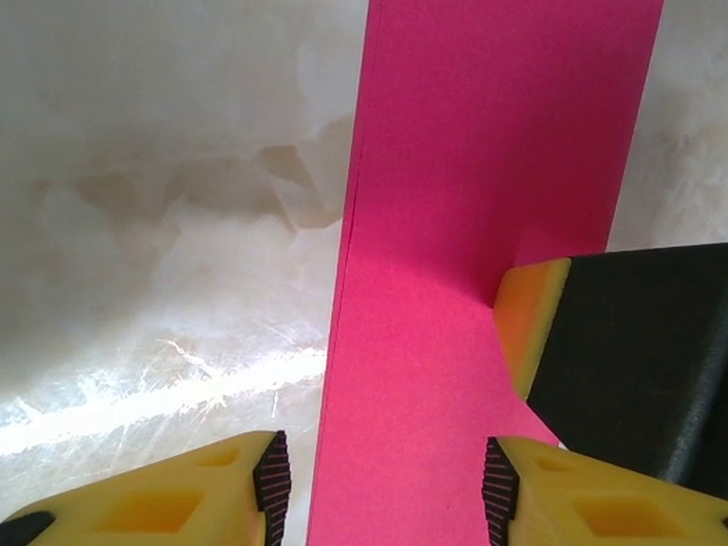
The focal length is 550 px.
- Find the sheet and give the pixel.
= x=488, y=173
- The spot at x=517, y=420 — depth in cm? Number only.
= 20.2
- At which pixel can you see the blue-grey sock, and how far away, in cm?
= Not in this picture.
- Estimate the camera's range to the spot at x=218, y=165. Measure in cm. Number only.
= 11.5
